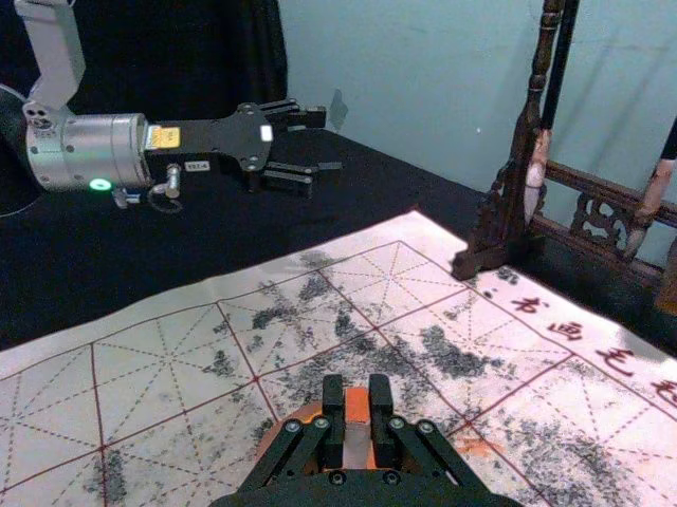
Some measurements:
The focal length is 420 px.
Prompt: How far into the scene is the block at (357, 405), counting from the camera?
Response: 152 millimeters

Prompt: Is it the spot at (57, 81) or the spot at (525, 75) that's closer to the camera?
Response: the spot at (57, 81)

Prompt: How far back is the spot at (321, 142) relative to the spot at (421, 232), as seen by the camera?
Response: 308 millimeters

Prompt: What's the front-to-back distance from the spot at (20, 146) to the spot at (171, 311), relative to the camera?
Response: 67 millimeters

